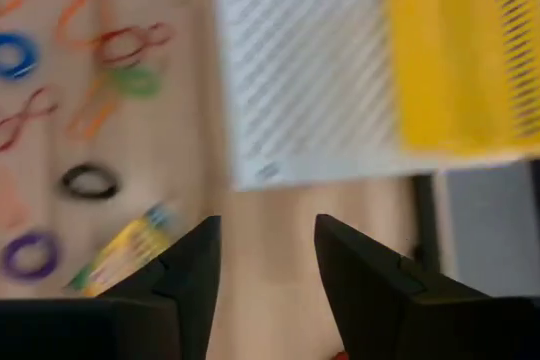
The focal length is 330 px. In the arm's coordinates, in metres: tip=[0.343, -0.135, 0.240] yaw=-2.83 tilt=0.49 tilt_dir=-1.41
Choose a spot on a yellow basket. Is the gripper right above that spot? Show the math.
Yellow basket: at (480, 48)
Going straight down, the gripper lands at: (236, 223)
Error right in the picture ≈ 0.177 m
Error up in the picture ≈ 0.133 m
Picture right, in the arm's axes = (cos(yaw), sin(yaw)) = (cos(-2.83), sin(-2.83)) = (-0.952, -0.307)
Picture up, in the arm's axes = (-sin(yaw), cos(yaw)) = (0.307, -0.952)
Move = error right * picture right + error up * picture up = 0.177 * (-0.952, -0.307) + 0.133 * (0.307, -0.952) = (-0.128, -0.181) m
Goal = tip + move = (0.343, -0.135) + (-0.128, -0.181) = (0.215, -0.316) m
Distance to move = sqrt((-0.128)^2 + (-0.181)^2) = 0.222 m
Lined up (within 0.02 m)? 0.222 >= 0.02, so no
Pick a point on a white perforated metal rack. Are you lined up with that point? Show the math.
White perforated metal rack: at (304, 50)
Going straight down, the gripper lands at: (236, 223)
Error right in the picture ≈ 0.041 m
Error up in the picture ≈ 0.125 m
Picture right, in the arm's axes = (cos(yaw), sin(yaw)) = (cos(-2.83), sin(-2.83)) = (-0.952, -0.307)
Picture up, in the arm's axes = (-sin(yaw), cos(yaw)) = (0.307, -0.952)
Move = error right * picture right + error up * picture up = 0.041 * (-0.952, -0.307) + 0.125 * (0.307, -0.952) = (-0.001, -0.132) m
Goal = tip + move = (0.343, -0.135) + (-0.001, -0.132) = (0.342, -0.267) m
Distance to move = sqrt((-0.001)^2 + (-0.132)^2) = 0.132 m
Lined up (within 0.02 m)? 0.132 >= 0.02, so no
